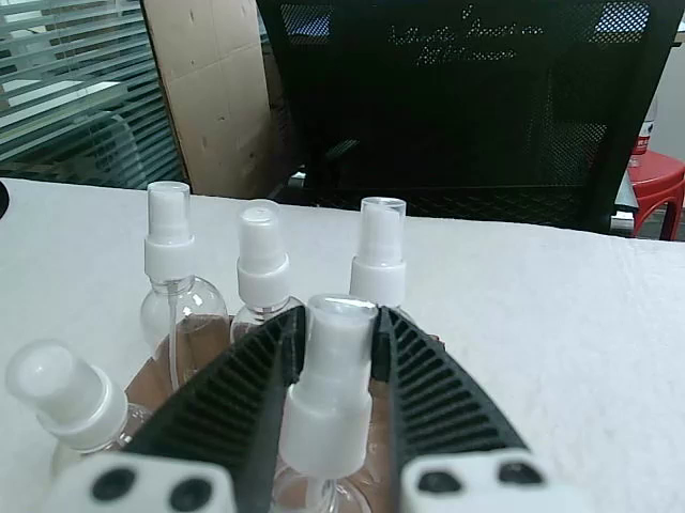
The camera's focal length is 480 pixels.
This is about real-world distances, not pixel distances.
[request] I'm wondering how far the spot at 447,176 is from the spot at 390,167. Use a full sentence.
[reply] distance from the spot at 390,167 to the spot at 447,176 is roughly 83 millimetres
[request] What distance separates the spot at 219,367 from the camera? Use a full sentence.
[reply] The depth at the spot at 219,367 is 106 millimetres.
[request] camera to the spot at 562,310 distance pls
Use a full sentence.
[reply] In camera coordinates, the spot at 562,310 has a depth of 347 millimetres.
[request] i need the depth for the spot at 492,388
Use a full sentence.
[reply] The spot at 492,388 has a depth from the camera of 292 millimetres.
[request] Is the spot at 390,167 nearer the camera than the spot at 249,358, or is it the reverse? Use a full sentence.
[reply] Of the spot at 390,167 and the spot at 249,358, the one in front from the camera's view is the spot at 249,358.
